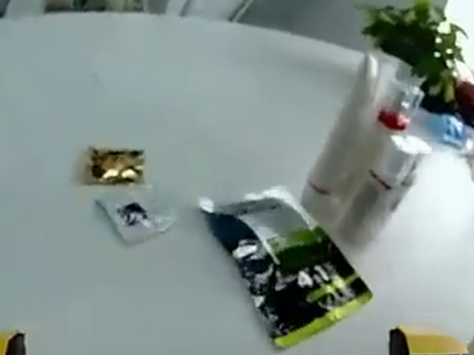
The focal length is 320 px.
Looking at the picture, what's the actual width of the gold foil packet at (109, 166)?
0.061 m.

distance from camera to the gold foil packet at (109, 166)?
0.334 m.

